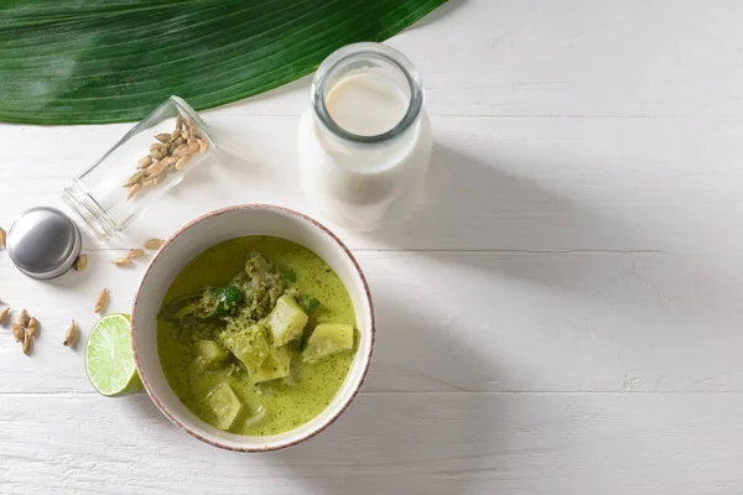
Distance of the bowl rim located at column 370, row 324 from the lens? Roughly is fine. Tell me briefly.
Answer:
29 inches.
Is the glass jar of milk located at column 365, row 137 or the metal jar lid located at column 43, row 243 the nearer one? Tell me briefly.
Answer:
The glass jar of milk.
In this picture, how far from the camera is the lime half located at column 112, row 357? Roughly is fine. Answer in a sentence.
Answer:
It's about 30 inches away.
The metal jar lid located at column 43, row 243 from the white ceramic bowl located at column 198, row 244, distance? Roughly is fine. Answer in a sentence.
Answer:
The distance is about 4 inches.
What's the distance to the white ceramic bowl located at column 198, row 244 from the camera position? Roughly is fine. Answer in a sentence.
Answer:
It's about 30 inches away.
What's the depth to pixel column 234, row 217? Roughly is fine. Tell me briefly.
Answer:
29 inches.
